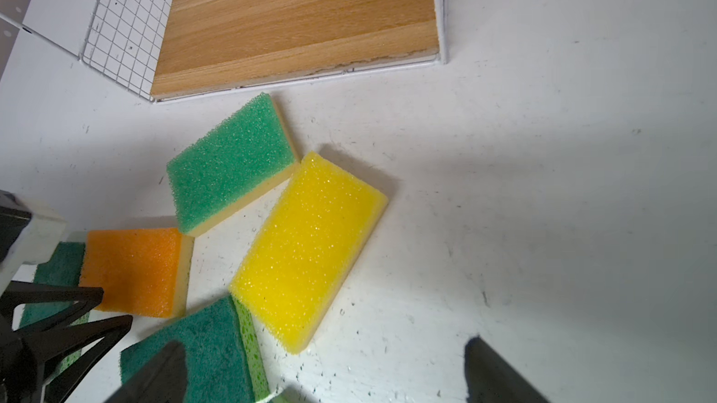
What would you say the width of the yellow sponge at column 312, row 237 is? Round it.
3in
How long is the yellow sponge at column 312, row 237 at its longest point? Round it.
4in
Which is the far one, the yellow sponge at column 312, row 237 or the orange sponge at column 137, row 263?
The orange sponge
How far back from the lens is the light green sponge at column 241, row 159? Round it.
10in
